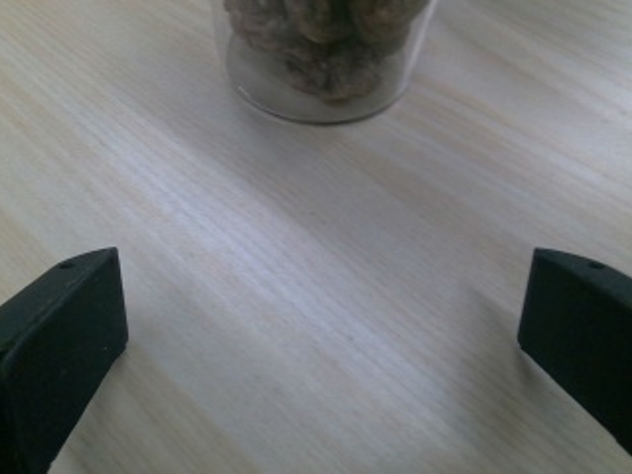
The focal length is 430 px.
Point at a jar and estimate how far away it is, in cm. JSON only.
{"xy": [316, 54], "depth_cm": 11.3}
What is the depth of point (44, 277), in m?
0.07
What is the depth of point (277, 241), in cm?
11.3
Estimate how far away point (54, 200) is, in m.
0.12
